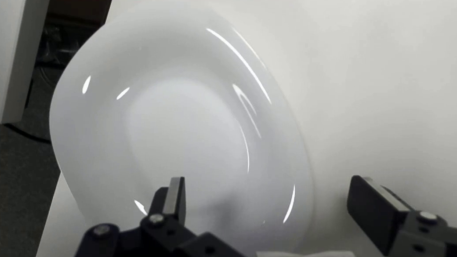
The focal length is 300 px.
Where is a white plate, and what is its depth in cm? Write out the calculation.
Position in the image: (169, 107)
Opposite edges: (54, 96), (304, 148)
Apparent size = √((304 - 54)² + (148 - 96)²) = 255 px
Actual size ≈ 21.8 cm
Depth = focal length · actual size / apparent size = 300 · 21.8 / 255 = 25.6 cm
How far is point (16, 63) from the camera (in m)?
0.295
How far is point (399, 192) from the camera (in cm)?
19.9
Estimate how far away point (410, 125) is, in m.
0.187
